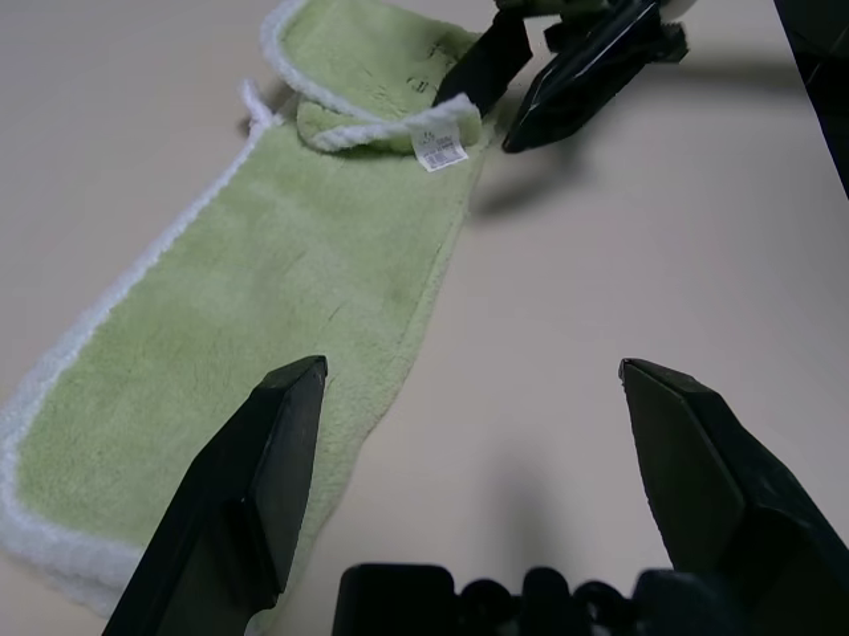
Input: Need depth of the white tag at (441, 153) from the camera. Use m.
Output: around 0.286 m
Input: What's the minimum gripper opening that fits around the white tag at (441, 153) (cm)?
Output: around 2.6 cm
